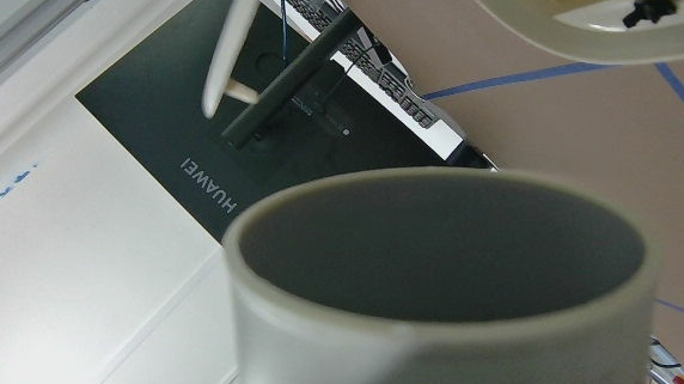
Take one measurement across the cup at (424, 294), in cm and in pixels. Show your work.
Physical size ≈ 7.7 cm
Endpoints: (232, 294), (653, 294)
Size in pixels = 653 - 232 = 421 px
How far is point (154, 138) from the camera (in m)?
0.836
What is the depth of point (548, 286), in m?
0.141
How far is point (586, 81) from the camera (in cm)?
46.5
